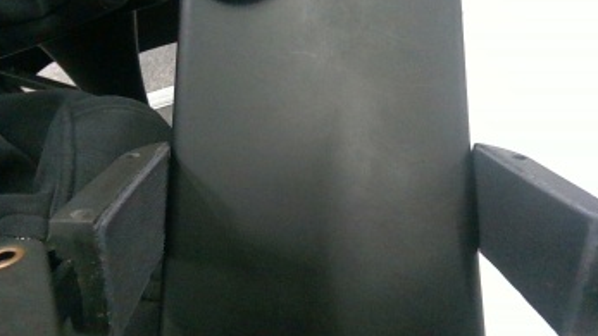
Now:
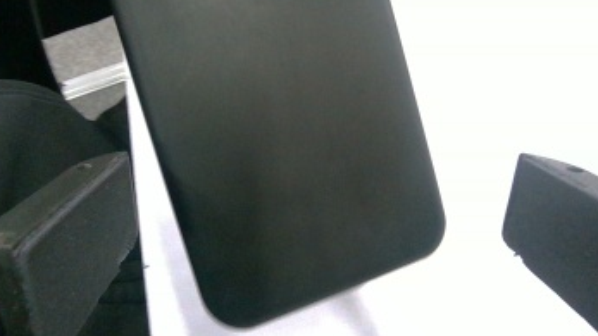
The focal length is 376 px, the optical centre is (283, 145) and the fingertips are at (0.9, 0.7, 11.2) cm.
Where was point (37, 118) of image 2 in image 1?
[140, 131]
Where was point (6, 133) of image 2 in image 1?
[116, 144]
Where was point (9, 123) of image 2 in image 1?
[119, 135]
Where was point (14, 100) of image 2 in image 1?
[123, 115]
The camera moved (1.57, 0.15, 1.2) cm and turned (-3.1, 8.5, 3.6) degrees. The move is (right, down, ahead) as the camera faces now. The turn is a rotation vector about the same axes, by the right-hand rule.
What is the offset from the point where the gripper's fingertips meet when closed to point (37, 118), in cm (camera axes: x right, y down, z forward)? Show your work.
Same point in image 1: (140, 131)
Lens distortion: small, but the point shifts too little to triangulate reliably
Depth ≈ 24.3 cm
Right of the camera ≈ -16.1 cm
Down from the camera ≈ -1.8 cm
From the fingertips = (right, down, depth) - fingertips = (-16.1, -1.8, 24.3) - (0.9, 0.7, 11.2) = (-17.0, -2.5, 13.1) cm
Would the fingertips close on that exact spot? no
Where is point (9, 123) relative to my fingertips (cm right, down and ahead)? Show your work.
Same point in image 1: (119, 135)
Lens distortion: small
With the camera's turn undone = (119, 135) rotated by (3.1, -8.5, -3.6) degrees = (46, 126)
Disparity in x = 46 - 9 = 37 px
Pixels from centre = 46 - 283 = -237 px
Depth = (focal length · move right - pixels from centre · move ahead) / disparity = (376 · 1.57 - (-237) · 1.2) / 37 = (590.32 - (-284.4)) / 37 = 874.72 / 37 = 23.6 cm
Right of the camera ≈ -17.4 cm
Down from the camera ≈ -1.4 cm
From the fingertips = (right, down, depth) - fingertips = (-17.4, -1.4, 23.6) - (0.9, 0.7, 11.2) = (-18.3, -2.1, 12.4) cm
Would the fingertips close on that exact spot? no
